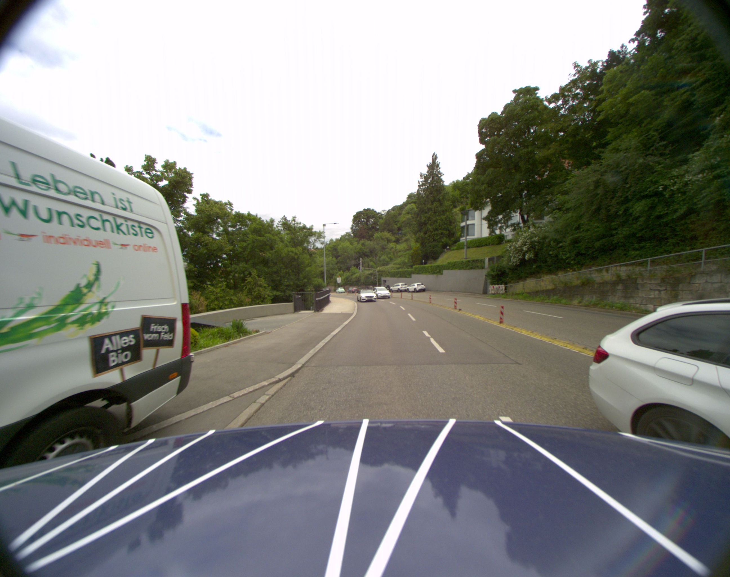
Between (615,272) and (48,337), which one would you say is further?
(615,272)

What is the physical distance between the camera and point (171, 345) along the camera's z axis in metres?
2.59

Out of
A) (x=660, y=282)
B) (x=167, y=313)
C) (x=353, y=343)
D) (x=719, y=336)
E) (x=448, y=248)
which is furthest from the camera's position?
(x=448, y=248)

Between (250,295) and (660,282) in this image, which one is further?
(250,295)

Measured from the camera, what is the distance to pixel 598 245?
15191mm

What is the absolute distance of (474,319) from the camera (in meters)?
12.1

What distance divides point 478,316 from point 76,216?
13985mm

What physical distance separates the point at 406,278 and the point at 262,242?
3468 centimetres

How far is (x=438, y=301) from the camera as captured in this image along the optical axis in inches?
981

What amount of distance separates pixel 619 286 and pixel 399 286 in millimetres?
37326

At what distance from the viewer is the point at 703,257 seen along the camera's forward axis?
933 centimetres

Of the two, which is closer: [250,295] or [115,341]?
[115,341]

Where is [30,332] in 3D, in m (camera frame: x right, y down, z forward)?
(-2.04, 0.25, 1.56)

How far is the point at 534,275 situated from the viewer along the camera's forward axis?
22.5 m

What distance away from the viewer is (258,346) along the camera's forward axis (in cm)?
753

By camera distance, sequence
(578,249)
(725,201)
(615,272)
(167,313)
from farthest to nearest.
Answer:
(578,249) > (615,272) > (725,201) > (167,313)

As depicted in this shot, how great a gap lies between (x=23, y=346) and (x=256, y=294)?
16.0m

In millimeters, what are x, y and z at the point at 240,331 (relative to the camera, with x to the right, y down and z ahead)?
(-3926, 1255, 7975)

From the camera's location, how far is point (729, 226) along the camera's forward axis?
9.40 m

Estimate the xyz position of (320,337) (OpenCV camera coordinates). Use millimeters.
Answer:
(-1610, 1595, 8885)

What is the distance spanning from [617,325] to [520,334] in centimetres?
643

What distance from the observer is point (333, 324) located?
1192 cm

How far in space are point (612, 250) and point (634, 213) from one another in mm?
3031
